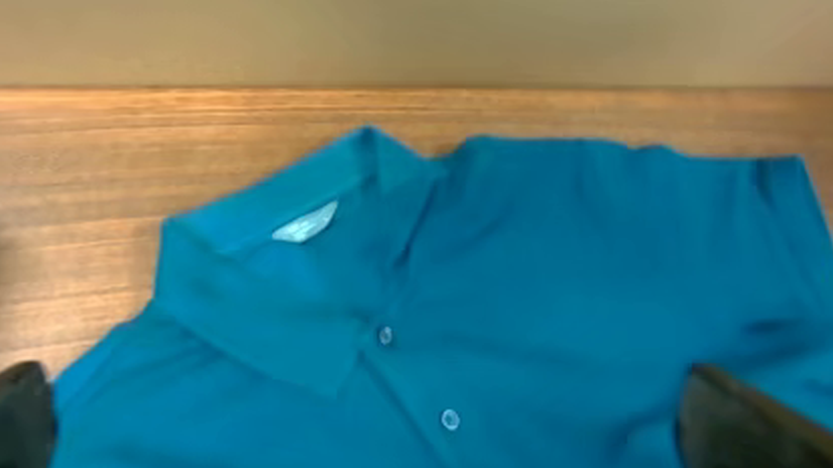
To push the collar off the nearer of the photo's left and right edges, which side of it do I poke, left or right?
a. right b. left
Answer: a.
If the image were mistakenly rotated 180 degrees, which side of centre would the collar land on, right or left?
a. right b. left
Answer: a.
